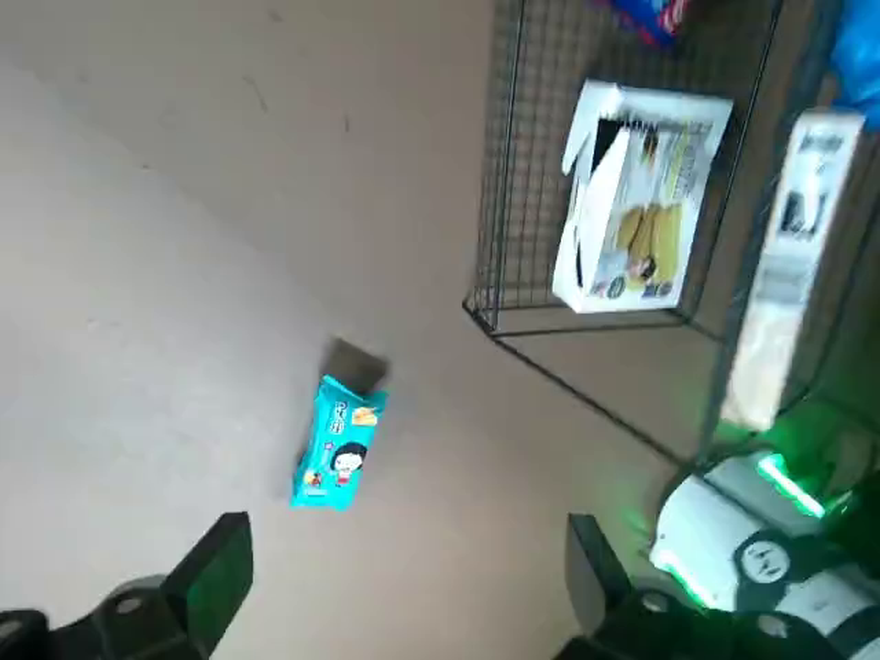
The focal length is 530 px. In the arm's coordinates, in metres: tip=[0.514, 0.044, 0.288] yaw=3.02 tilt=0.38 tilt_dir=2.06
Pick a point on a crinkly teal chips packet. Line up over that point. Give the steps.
Crinkly teal chips packet: at (338, 443)
Going straight down, the gripper lands at: (350, 260)
Gap right in the image ≈ -0.022 m
Gap up in the image ≈ -0.136 m
Image right, in the arm's axes = (cos(yaw), sin(yaw)) = (cos(3.02), sin(3.02)) = (-0.993, 0.121)
Image up, in the arm's axes = (-sin(yaw), cos(yaw)) = (-0.121, -0.993)
Move = gap right · image right + gap up · image up = -0.022 · (-0.993, 0.121) + (-0.136) · (-0.121, -0.993) = (0.038, 0.132) m
Goal = tip + move = (0.514, 0.044) + (0.038, 0.132) = (0.552, 0.176) m
Length of the move = √(0.038² + 0.132²) = 0.137 m
Lined up to begin with (within 0.02 m)? 0.137 ≥ 0.02, so no
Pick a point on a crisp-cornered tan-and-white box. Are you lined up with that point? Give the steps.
Crisp-cornered tan-and-white box: at (648, 208)
Going straight down, the gripper lands at: (350, 260)
Gap right in the image ≈ 0.207 m
Gap up in the image ≈ 0.039 m
Image right, in the arm's axes = (cos(yaw), sin(yaw)) = (cos(3.02), sin(3.02)) = (-0.993, 0.121)
Image up, in the arm's axes = (-sin(yaw), cos(yaw)) = (-0.121, -0.993)
Move = gap right · image right + gap up · image up = 0.207 · (-0.993, 0.121) + 0.039 · (-0.121, -0.993) = (-0.210, -0.014) m
Goal = tip + move = (0.514, 0.044) + (-0.210, -0.014) = (0.304, 0.030) m
Length of the move = √((-0.210)² + (-0.014)²) = 0.210 m
Lined up (within 0.02 m)? 0.210 ≥ 0.02, so no
